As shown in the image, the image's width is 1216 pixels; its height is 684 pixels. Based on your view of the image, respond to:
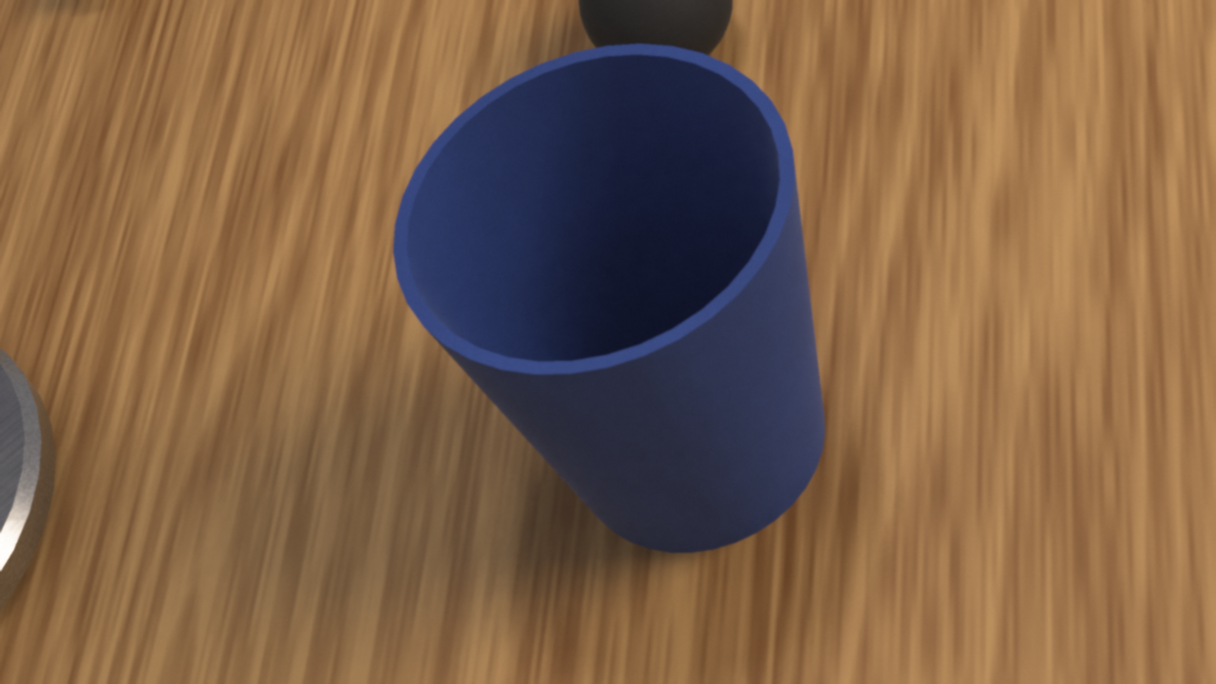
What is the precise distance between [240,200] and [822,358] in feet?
0.58

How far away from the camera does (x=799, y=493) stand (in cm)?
52.6

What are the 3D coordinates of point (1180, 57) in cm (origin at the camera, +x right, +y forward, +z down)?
(13.9, 56.9, -6.9)

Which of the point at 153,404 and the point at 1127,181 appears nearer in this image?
the point at 1127,181

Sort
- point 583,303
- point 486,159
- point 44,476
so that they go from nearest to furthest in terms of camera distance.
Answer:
point 486,159 < point 583,303 < point 44,476

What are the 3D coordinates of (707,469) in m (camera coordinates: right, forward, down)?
(0.021, 0.492, 0.027)

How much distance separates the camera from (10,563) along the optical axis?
0.57 meters

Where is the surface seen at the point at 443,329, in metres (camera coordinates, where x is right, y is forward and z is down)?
(-0.033, 0.465, -0.003)

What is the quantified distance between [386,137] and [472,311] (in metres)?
0.14

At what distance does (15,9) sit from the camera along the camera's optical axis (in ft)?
2.31

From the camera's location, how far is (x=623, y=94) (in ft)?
1.65

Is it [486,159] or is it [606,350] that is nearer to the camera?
[486,159]

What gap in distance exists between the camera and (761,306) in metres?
0.46

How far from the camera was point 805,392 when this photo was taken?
19.82 inches

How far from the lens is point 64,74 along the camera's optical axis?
0.68 metres

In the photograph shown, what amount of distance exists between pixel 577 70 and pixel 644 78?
14 mm

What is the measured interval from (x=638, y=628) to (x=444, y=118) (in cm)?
17.2

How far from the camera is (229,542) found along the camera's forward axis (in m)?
0.56

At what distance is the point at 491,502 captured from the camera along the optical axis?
1.805 feet

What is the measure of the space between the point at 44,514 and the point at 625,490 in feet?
0.54

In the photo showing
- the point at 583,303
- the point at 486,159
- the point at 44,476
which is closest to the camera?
the point at 486,159
